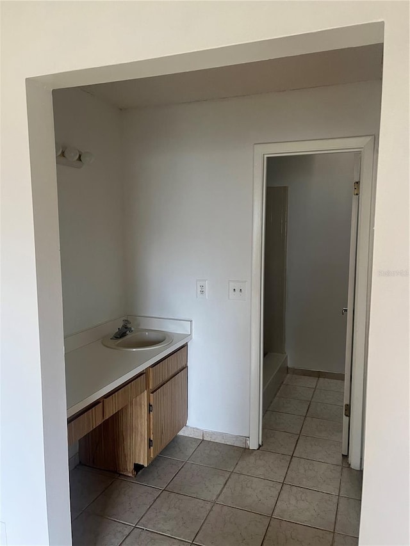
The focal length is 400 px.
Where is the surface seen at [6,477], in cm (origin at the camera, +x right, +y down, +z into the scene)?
(-80, 82, 161)

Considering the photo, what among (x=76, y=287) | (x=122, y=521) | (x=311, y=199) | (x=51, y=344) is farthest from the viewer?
(x=311, y=199)

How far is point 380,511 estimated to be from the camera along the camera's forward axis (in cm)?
109

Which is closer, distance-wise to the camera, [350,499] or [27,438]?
[27,438]

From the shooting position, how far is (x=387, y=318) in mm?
1033

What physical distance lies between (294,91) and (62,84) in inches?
61.7

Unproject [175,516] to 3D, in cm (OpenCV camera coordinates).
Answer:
(-16, 133, 217)

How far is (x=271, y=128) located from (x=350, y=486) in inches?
89.9

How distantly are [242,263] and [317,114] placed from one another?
105cm

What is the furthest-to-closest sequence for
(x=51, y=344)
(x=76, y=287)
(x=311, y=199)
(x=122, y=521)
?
(x=311, y=199), (x=76, y=287), (x=122, y=521), (x=51, y=344)

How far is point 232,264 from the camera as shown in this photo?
276 cm

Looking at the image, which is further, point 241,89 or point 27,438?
point 241,89

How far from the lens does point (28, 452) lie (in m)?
1.54

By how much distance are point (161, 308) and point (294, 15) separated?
2.23 metres

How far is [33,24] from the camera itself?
1344mm

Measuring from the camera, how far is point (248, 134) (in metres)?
2.63

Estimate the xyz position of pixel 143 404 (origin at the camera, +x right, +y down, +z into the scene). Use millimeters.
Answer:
(-367, 788, 2396)

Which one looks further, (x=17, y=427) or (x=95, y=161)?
(x=95, y=161)

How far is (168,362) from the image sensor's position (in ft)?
8.57

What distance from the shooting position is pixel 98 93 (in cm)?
259

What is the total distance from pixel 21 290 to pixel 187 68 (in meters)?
0.97

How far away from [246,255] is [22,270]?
1575 millimetres

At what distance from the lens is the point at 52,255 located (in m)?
1.51
